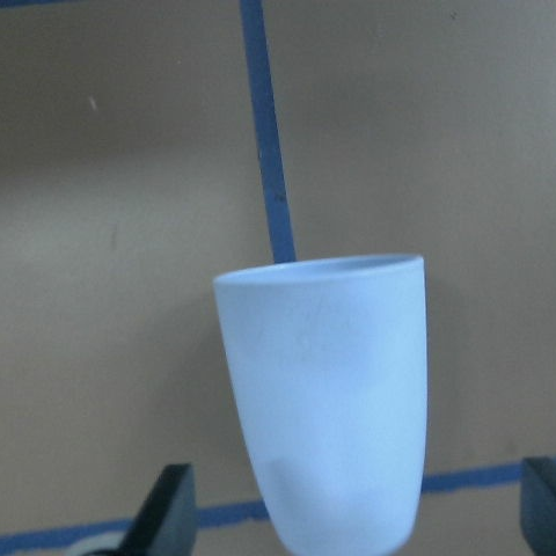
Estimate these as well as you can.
**Question:** From the hand camera, give the cup seen at <326, 335>'s vertical offset from the gripper centerline. (in mm)
**Answer:** 40 mm up

**Question:** How far into the scene is the cup seen at <326, 335>, counting from the camera? (in mm)
**Answer:** about 165 mm

**Question:** From the jaws, how far left or right is the cup seen at <326, 335>? (in mm)
**Answer:** 8 mm left

